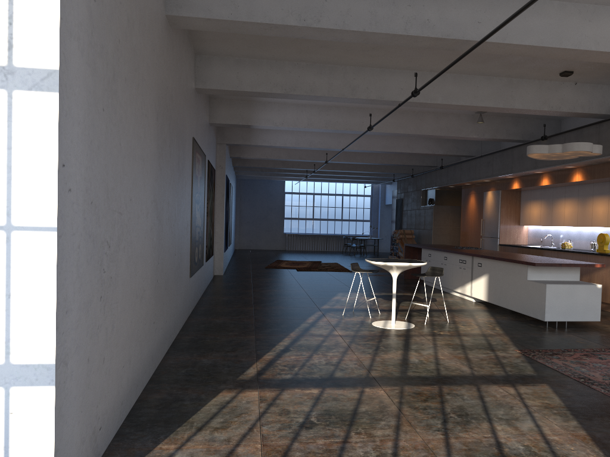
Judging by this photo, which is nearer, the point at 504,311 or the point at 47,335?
the point at 47,335

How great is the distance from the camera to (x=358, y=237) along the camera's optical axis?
84.2 ft

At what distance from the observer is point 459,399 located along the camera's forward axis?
4478 millimetres

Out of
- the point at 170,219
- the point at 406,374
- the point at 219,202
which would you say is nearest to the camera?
the point at 406,374

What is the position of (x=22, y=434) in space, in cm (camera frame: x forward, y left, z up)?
(239, 138, -88)

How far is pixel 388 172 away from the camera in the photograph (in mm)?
20359

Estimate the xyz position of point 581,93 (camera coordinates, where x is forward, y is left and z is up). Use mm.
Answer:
(8965, -4319, 2489)

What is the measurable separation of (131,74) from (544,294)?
21.1 feet

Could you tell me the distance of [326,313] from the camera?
850 cm

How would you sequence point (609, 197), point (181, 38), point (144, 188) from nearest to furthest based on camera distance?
point (144, 188), point (181, 38), point (609, 197)

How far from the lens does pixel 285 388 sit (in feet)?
15.3

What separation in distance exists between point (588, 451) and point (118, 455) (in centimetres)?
303

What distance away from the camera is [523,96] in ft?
28.9

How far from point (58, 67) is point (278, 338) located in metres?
4.76

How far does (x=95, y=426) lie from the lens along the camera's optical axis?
307cm

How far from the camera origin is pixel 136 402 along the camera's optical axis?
4187mm

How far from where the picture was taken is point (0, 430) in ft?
7.81

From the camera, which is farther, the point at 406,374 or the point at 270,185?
the point at 270,185

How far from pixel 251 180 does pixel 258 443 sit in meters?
24.0

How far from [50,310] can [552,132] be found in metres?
11.9

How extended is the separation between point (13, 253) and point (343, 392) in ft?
9.79

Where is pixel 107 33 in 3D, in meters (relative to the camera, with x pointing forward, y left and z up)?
(3.13, 1.31, 1.23)

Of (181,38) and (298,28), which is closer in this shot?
(298,28)
